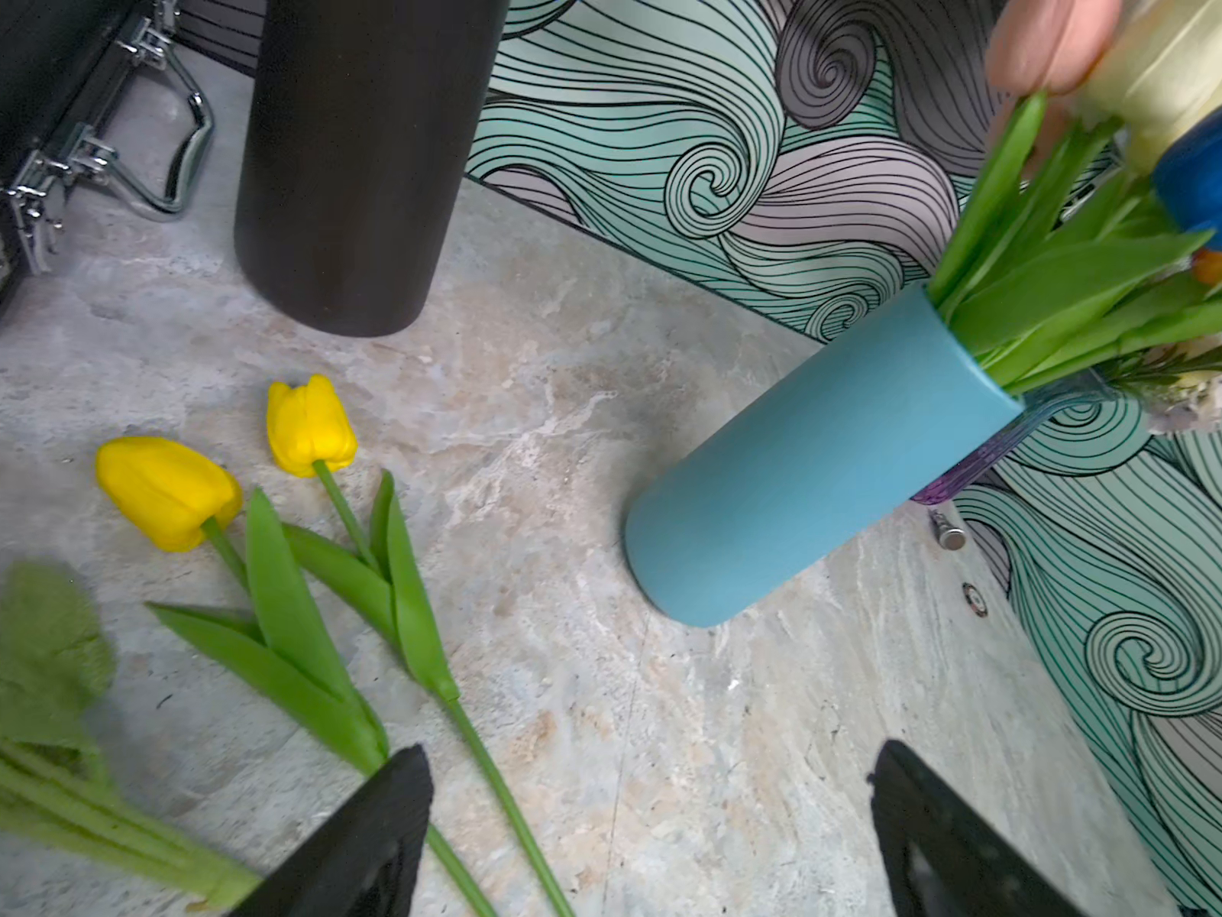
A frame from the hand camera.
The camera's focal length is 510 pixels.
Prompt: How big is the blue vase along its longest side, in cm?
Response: approximately 21.3cm

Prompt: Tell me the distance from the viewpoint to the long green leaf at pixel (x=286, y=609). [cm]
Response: approximately 20.1cm

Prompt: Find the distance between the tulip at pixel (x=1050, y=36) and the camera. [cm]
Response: approximately 17.0cm

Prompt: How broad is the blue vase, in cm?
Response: approximately 8.4cm

